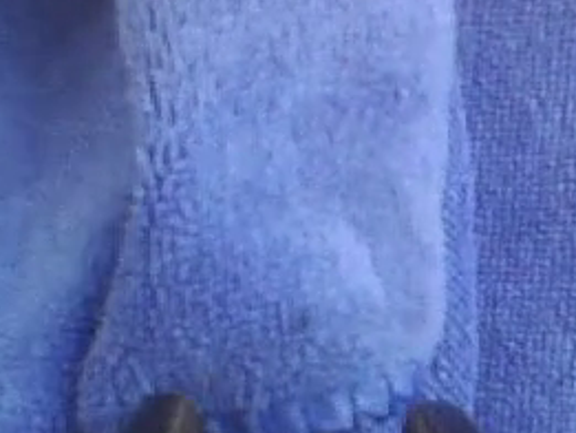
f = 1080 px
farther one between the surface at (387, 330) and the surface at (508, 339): The surface at (508, 339).
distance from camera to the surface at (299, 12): 0.123 m.
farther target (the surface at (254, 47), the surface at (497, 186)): The surface at (497, 186).
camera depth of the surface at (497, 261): 0.148 m.
